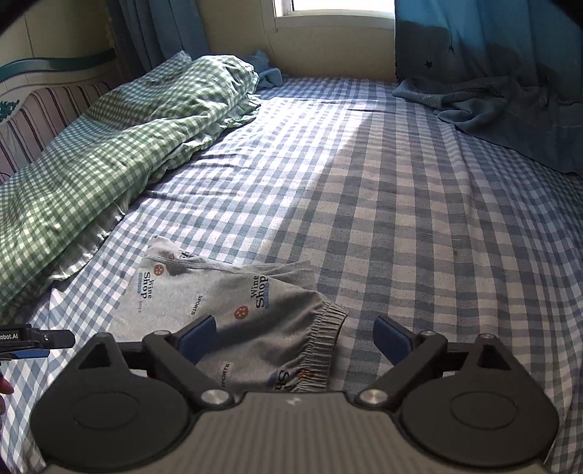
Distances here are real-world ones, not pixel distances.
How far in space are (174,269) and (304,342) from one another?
20.5cm

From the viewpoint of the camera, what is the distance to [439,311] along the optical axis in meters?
0.30

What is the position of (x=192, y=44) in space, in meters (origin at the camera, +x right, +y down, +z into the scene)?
(-0.444, -0.900, 0.850)

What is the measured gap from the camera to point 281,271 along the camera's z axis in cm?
33.8

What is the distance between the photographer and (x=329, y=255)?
1.208 ft

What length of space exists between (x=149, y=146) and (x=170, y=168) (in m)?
0.08

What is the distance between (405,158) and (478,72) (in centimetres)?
72.6

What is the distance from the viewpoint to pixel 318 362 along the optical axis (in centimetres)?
23.6

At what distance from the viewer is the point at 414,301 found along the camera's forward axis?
0.31 metres

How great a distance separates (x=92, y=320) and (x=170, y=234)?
0.663 feet

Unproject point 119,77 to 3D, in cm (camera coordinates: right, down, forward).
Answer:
(-91.7, -91.6, 97.0)

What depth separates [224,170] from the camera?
534 millimetres

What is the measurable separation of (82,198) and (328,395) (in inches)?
21.58

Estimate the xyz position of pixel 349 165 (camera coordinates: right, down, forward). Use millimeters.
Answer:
(107, -171, 505)

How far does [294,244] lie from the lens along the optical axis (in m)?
0.39

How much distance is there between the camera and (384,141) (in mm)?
563

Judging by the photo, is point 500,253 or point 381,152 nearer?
point 500,253

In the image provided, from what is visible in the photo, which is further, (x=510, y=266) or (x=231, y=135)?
(x=231, y=135)

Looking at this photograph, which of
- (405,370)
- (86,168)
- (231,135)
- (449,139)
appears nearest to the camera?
(405,370)

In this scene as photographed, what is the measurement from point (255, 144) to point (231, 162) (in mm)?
81

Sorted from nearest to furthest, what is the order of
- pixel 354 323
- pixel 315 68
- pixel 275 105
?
1. pixel 354 323
2. pixel 275 105
3. pixel 315 68

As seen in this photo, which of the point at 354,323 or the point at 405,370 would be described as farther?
the point at 354,323

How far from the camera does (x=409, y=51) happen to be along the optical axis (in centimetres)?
73.2
